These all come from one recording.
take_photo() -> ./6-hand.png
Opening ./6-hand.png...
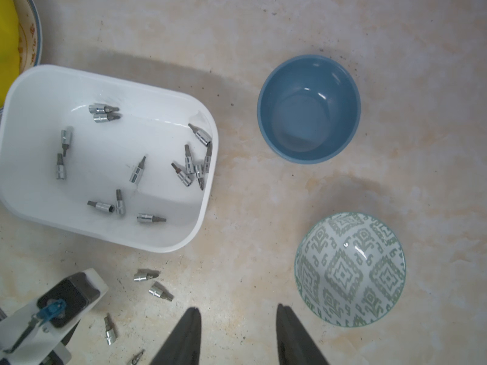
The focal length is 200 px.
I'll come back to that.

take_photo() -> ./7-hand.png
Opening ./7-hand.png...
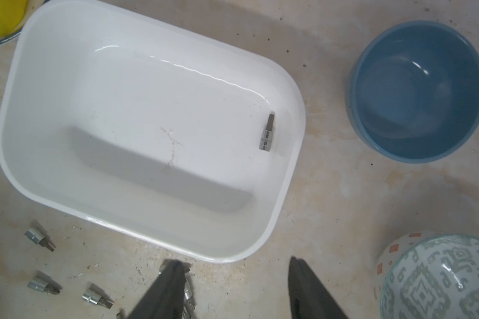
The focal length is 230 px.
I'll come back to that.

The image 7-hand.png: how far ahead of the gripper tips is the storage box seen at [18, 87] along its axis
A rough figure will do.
About 0.12 meters
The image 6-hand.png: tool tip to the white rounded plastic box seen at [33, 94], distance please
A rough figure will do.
About 0.32 meters
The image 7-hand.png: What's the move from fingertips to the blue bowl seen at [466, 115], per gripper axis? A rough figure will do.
0.21 meters right / 0.01 meters up / 0.13 meters forward
